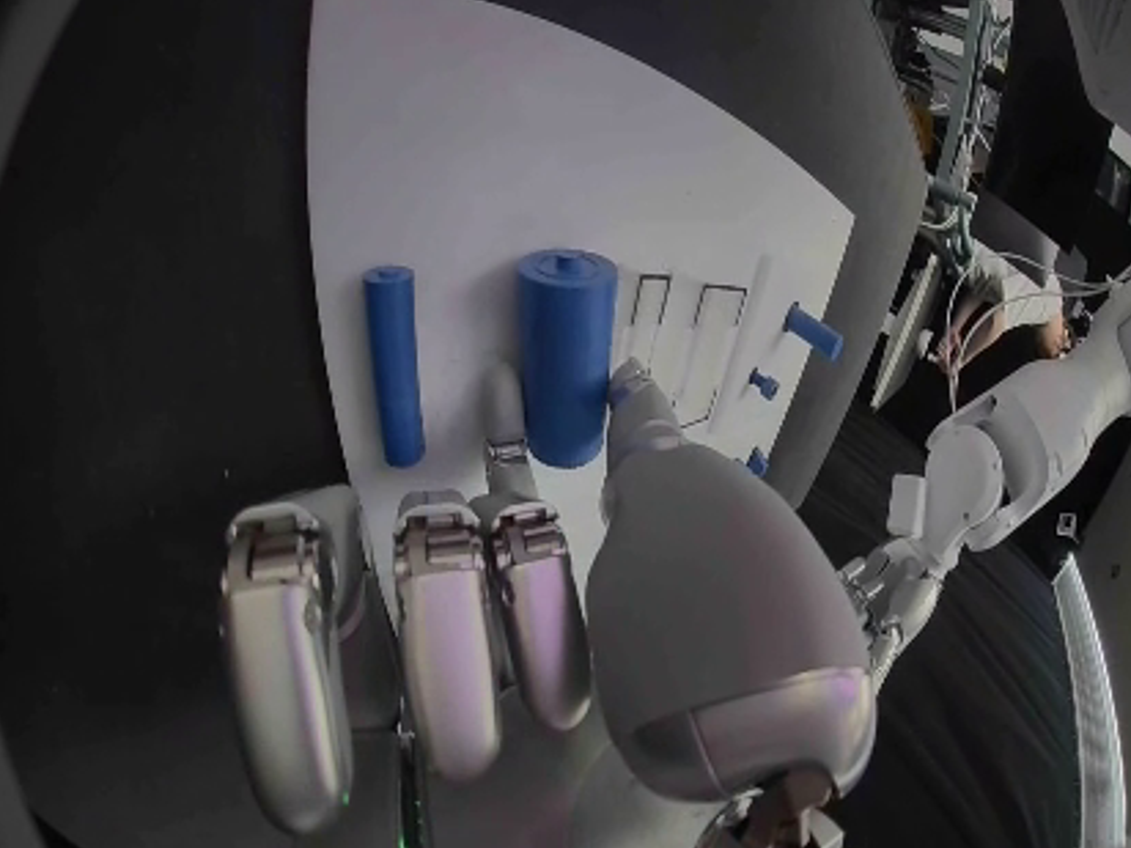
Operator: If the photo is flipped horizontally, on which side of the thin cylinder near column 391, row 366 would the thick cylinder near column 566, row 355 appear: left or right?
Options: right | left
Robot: left
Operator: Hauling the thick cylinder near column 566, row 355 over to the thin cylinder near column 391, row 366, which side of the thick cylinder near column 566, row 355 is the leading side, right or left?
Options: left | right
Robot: left
